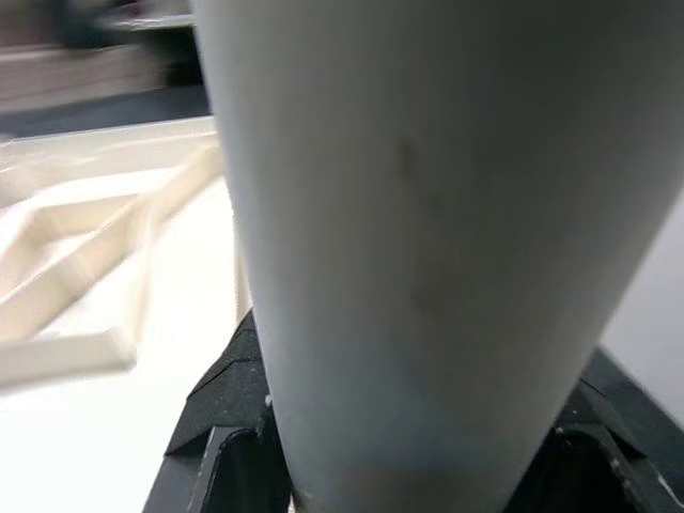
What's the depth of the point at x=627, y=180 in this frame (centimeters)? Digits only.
4.2
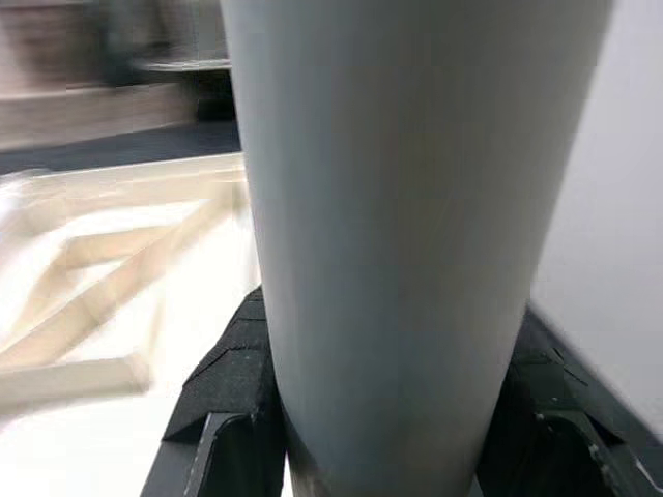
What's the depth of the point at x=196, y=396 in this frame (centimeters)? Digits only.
6.2
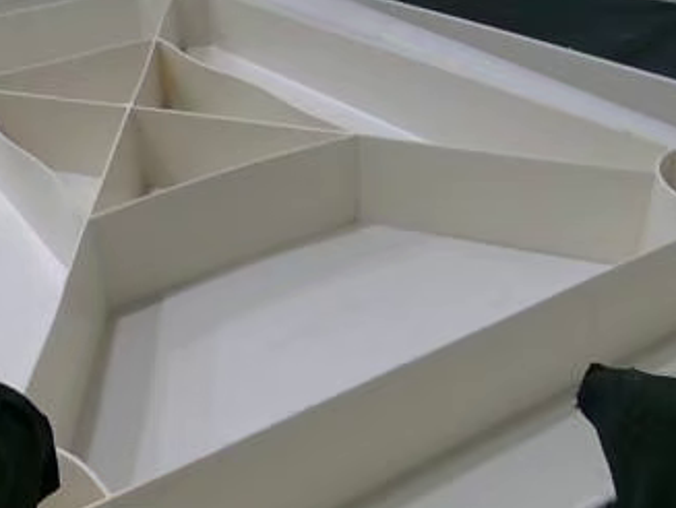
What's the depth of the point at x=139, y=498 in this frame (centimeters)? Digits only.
14.8
